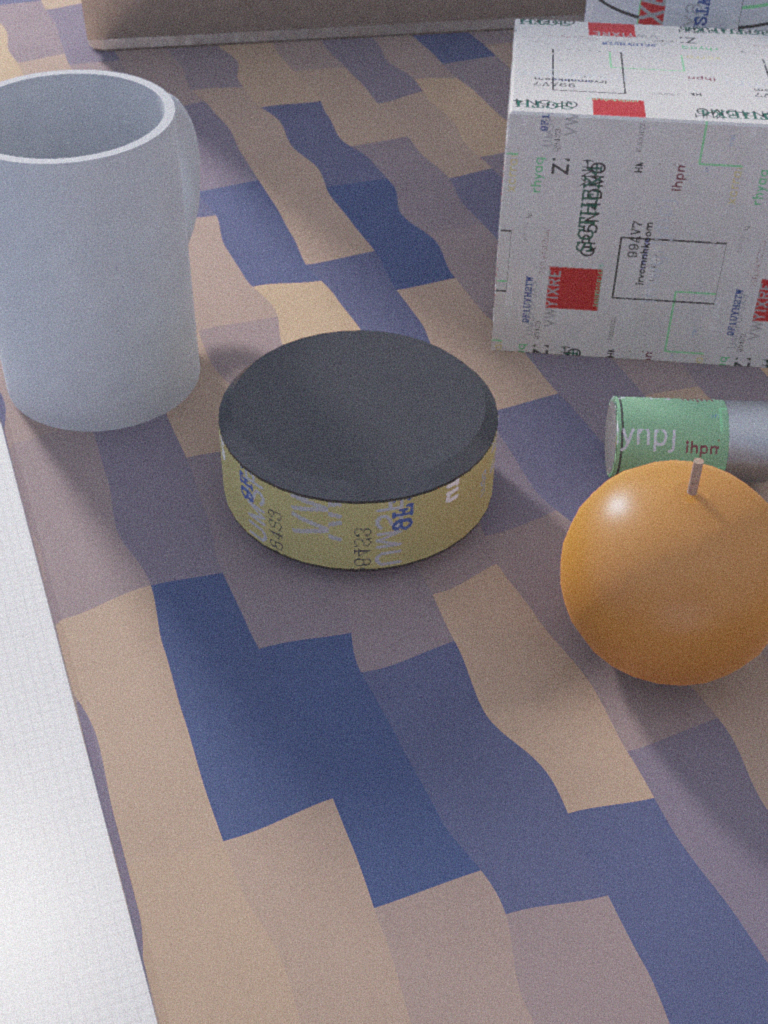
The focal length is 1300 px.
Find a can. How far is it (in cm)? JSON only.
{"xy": [358, 450], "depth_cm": 37.4}
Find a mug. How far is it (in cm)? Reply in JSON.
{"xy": [96, 248], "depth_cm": 39.3}
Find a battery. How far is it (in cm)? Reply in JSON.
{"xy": [688, 434], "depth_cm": 40.3}
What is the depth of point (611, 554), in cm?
32.6
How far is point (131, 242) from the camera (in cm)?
39.8
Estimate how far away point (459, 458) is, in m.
0.374
